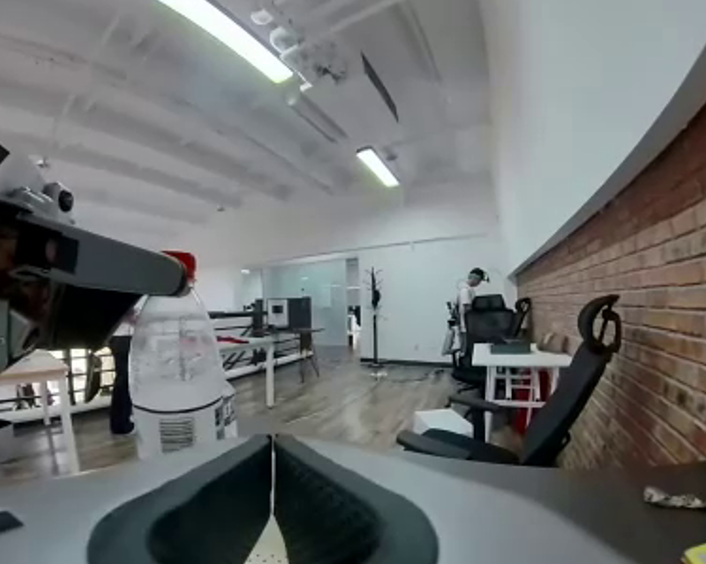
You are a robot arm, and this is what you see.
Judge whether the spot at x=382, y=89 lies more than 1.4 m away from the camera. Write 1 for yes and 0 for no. 1
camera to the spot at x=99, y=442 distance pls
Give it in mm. Roughly 1534 mm.
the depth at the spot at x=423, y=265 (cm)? Roughly 486.6 cm.
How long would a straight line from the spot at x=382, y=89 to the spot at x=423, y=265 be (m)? Roughly 3.055 m.
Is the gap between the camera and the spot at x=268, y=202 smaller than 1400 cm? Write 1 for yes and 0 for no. 1
